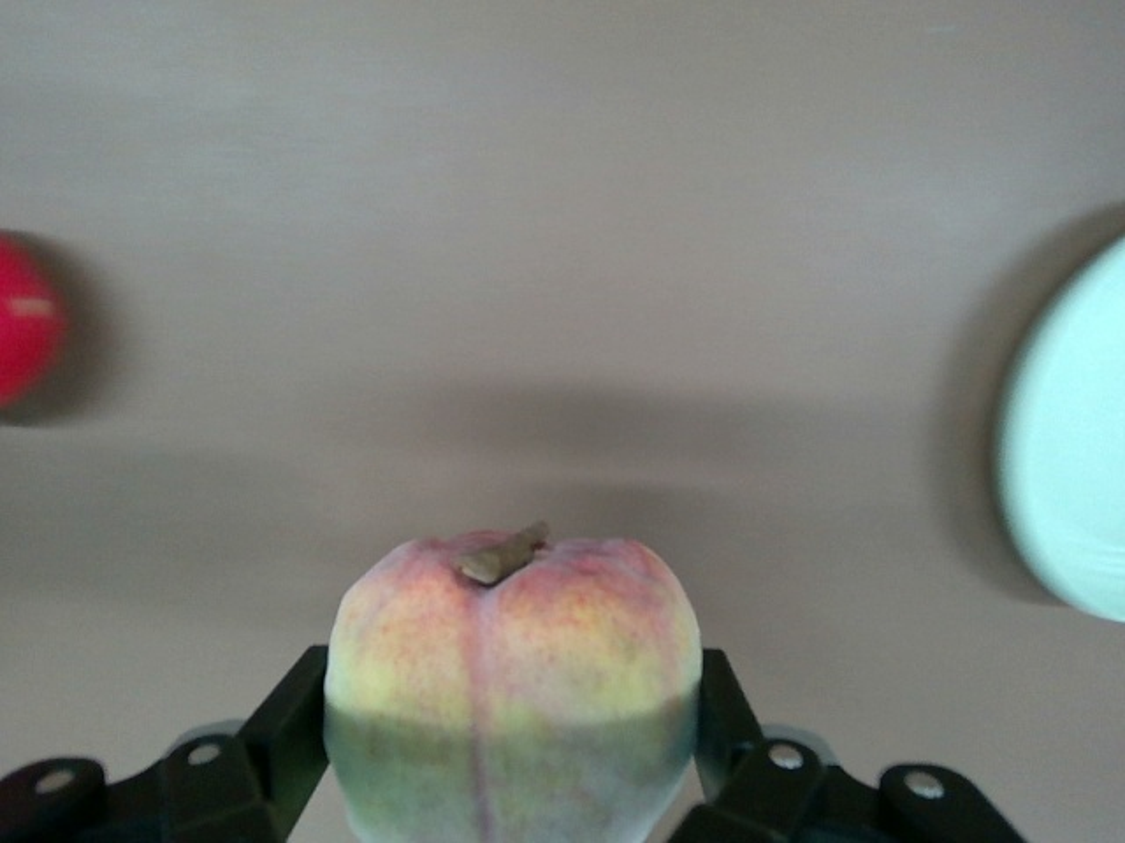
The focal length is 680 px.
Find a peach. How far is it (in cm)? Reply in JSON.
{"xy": [517, 710], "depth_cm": 10.6}
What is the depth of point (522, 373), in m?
0.315
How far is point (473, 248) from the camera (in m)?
0.300
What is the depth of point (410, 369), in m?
0.307
